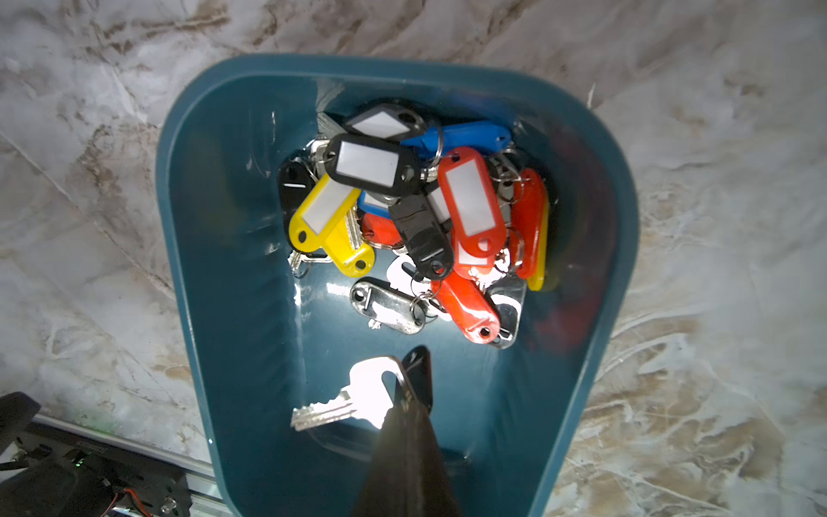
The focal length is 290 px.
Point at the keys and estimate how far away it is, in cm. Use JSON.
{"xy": [417, 214], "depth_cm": 14.4}
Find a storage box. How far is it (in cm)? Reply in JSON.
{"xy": [214, 269], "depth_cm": 13.2}
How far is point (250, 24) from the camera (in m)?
0.144
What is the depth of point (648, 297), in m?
0.152
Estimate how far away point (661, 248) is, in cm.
14.4
